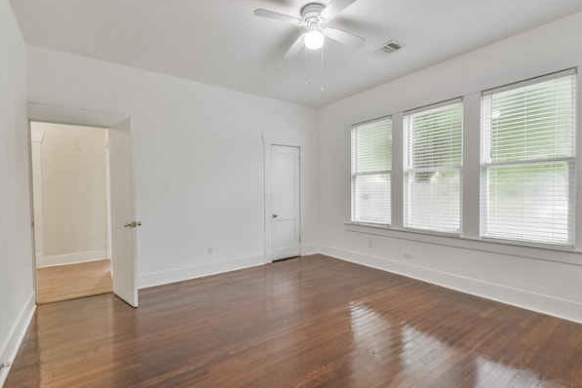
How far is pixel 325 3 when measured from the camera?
2458 millimetres

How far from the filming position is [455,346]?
2.33 m

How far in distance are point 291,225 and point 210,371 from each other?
3493 millimetres

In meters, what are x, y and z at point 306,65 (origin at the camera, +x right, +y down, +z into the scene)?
(0.21, -1.73, 3.74)

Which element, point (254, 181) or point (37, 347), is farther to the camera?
point (254, 181)

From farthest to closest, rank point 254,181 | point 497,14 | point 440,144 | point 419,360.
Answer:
point 254,181 > point 440,144 > point 497,14 > point 419,360

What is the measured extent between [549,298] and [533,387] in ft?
4.91

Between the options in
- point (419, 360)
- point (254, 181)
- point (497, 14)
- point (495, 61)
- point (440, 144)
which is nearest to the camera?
point (419, 360)

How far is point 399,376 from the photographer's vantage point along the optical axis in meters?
1.97

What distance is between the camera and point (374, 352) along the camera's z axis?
2.26m

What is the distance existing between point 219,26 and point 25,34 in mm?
2067

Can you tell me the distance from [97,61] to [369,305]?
447cm

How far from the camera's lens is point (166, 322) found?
9.45 feet

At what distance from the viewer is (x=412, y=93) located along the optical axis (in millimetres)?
4045

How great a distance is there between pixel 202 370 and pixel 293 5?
3.11 meters

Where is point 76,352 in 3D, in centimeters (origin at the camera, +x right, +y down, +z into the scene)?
(-178, 132, 238)

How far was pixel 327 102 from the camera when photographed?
17.8 feet

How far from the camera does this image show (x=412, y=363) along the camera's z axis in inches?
83.3

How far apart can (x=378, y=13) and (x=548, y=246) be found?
9.65ft

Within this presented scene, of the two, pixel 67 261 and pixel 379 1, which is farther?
pixel 67 261

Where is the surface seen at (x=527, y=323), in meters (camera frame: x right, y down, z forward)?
(2.32, 1.26, 2.69)

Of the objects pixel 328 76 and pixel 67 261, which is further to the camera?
pixel 67 261

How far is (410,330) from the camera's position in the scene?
2596 mm
